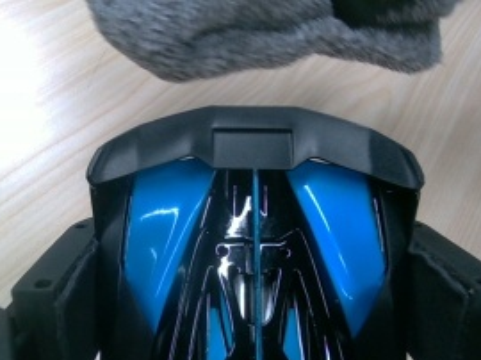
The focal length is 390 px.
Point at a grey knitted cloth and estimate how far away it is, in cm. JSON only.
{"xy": [191, 40], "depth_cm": 15.1}
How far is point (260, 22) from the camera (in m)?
0.153
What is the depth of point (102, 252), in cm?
7.7
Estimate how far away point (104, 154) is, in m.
0.075
